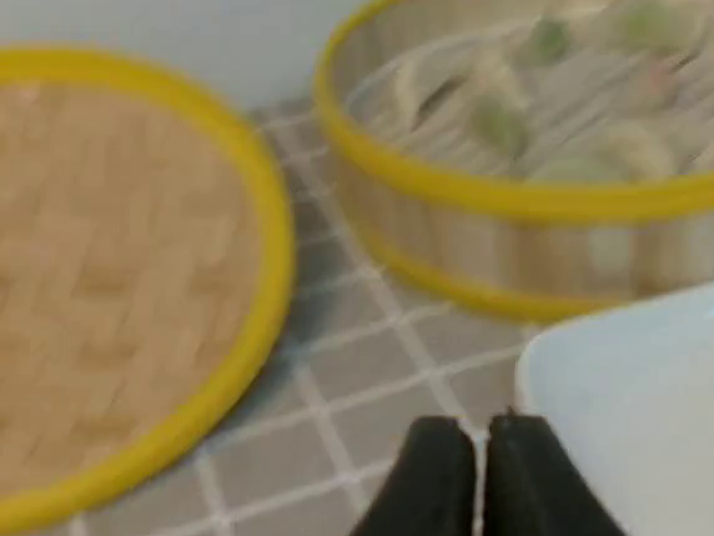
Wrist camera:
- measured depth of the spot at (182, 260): 48.0 centimeters
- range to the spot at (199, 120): 52.0 centimeters
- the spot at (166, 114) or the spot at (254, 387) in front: The spot at (254, 387)
